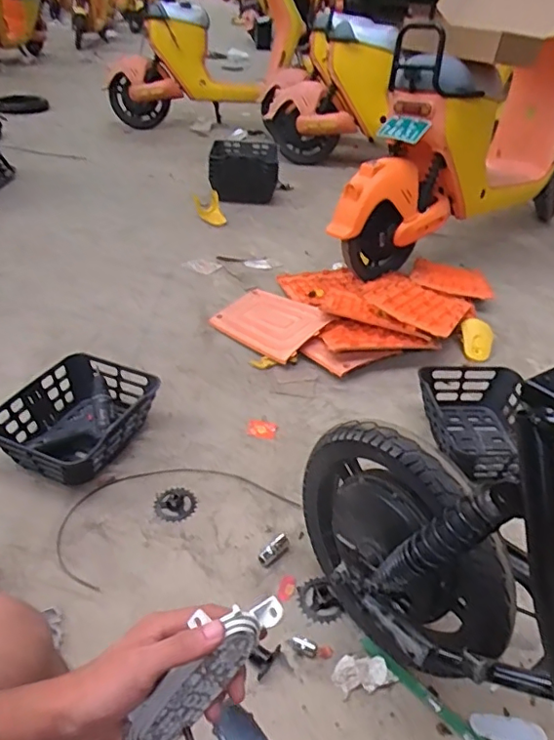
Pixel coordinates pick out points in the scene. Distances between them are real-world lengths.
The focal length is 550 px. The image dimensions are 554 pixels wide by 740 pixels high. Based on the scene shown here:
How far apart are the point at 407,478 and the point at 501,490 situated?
0.224 m

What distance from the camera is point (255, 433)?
4.225 feet

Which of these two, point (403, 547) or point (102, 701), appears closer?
point (102, 701)

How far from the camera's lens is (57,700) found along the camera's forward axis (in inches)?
14.19

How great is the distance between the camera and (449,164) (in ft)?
5.903

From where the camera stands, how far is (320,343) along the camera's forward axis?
154.6 centimetres

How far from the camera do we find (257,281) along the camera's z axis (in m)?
1.962

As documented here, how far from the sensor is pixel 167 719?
1.300 feet

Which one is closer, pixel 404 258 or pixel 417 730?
pixel 417 730

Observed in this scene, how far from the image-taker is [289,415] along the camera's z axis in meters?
1.351

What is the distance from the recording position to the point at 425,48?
1.820 meters

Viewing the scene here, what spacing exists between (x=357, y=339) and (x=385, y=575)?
3.062 feet

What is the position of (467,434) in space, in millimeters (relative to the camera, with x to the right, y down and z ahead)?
(468, 159, 1340)

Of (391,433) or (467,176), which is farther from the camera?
(467,176)

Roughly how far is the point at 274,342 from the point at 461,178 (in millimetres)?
955

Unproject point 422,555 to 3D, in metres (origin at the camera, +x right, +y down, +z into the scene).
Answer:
(0.167, 0.212, 0.627)

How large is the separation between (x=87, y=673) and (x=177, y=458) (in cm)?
87.6

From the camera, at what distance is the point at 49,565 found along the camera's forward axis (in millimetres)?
1004

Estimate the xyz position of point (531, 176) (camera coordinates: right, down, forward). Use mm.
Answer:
(1022, -779, 2195)

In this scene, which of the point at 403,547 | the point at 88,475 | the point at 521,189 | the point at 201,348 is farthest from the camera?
the point at 521,189

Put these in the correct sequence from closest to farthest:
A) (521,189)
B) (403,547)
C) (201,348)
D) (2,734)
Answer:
(2,734) → (403,547) → (201,348) → (521,189)

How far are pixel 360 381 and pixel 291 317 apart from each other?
28.9 cm

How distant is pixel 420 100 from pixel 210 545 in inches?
58.43
